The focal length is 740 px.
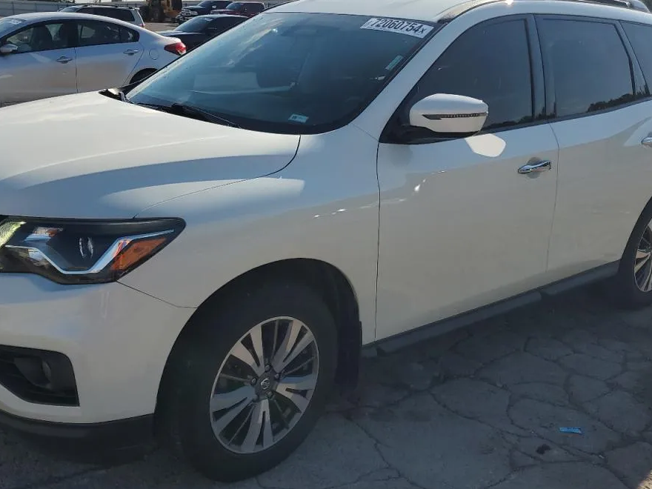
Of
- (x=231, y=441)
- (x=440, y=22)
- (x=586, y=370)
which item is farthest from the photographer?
(x=586, y=370)

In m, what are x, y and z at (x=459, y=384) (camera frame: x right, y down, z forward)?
(0.70, 0.73, 3.94)

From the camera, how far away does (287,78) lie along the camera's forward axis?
139 inches

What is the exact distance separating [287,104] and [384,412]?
153cm

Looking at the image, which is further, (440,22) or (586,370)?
(586,370)

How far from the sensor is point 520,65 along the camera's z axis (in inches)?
148

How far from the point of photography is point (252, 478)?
299cm

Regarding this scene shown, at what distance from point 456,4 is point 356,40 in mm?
541

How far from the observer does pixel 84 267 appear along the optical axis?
2346 millimetres

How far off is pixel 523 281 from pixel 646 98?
1574 mm

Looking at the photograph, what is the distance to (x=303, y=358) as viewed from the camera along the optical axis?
9.90 ft

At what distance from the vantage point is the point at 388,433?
11.2ft

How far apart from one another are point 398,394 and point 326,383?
0.78m

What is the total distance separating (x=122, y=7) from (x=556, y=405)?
17.0 m

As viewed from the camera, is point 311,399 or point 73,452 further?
point 311,399

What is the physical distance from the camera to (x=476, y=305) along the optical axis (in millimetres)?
3700

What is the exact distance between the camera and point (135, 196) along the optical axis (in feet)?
8.06

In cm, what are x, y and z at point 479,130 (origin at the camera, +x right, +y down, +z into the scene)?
(68, -50, 329)

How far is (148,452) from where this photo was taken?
2.64 m

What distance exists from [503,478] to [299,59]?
212 centimetres

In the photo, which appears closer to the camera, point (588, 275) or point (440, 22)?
point (440, 22)

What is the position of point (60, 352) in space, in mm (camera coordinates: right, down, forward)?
(-843, 342, 2343)

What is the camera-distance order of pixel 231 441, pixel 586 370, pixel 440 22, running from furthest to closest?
1. pixel 586 370
2. pixel 440 22
3. pixel 231 441
